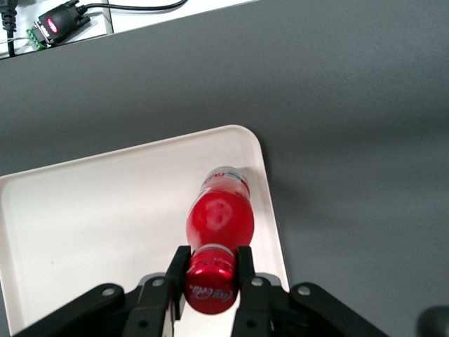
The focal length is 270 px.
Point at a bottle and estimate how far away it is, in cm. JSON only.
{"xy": [220, 220], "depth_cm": 17.6}
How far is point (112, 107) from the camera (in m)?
0.347
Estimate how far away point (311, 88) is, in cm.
32.3
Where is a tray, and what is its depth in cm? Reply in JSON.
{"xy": [88, 222], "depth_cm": 35.3}
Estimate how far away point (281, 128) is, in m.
0.328
